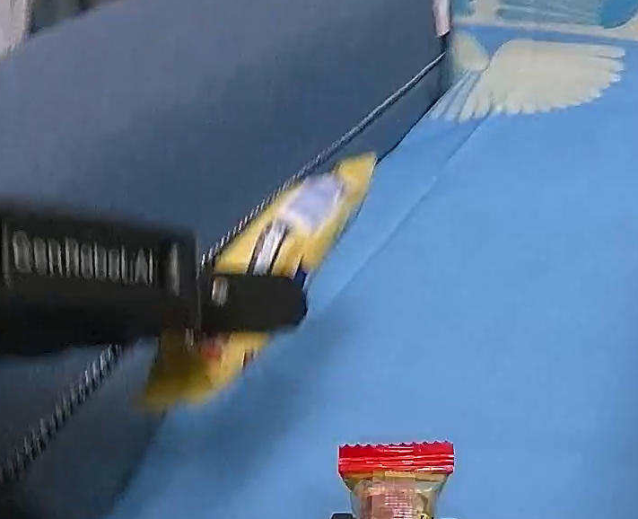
Along the camera's viewing axis, point (581, 324) is 0.314 m out.
Point (390, 413) lies at roughly 0.289 m from the camera.
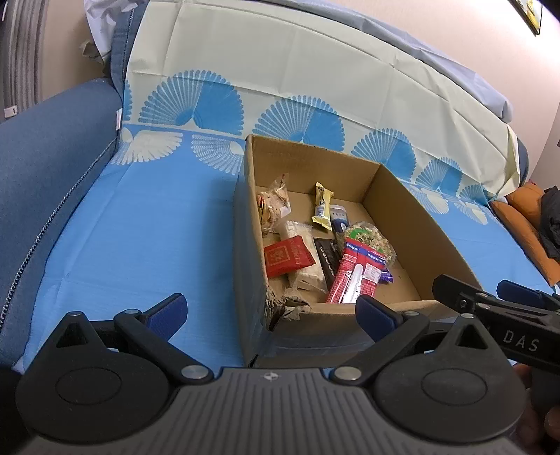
Along the camera's viewing axis, point (369, 200) is 0.517 m out.
Point (246, 63) lies at roughly 0.553 m from the camera.
